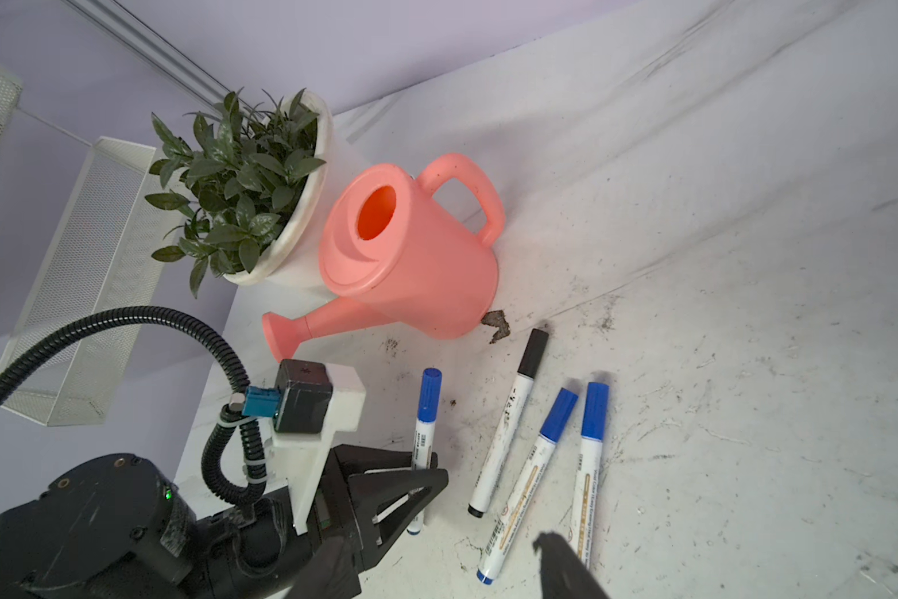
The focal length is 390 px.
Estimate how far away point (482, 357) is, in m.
0.327
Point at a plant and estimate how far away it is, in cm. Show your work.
Position in the image: (248, 171)
Edge pixels: (148, 201), (304, 184)
Size in pixels = √((304 − 148)² + (201 − 184)²) = 157 px
Physical size ≈ 11.7 cm
Depth = focal length × physical size ÷ size in pixels = 390 × 11.7 ÷ 157 = 29.1 cm
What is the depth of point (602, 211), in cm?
29.5
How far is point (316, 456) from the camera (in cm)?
21.8
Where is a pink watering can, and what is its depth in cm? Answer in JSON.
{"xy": [405, 267], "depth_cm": 25.8}
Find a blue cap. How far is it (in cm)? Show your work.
Position in the image: (566, 398)
Edge pixels: (547, 438), (570, 390)
Size in pixels = √((570 − 547)² + (438 − 390)²) = 53 px
Physical size ≈ 3.4 cm
Depth = focal length × physical size ÷ size in pixels = 390 × 3.4 ÷ 53 = 25.0 cm
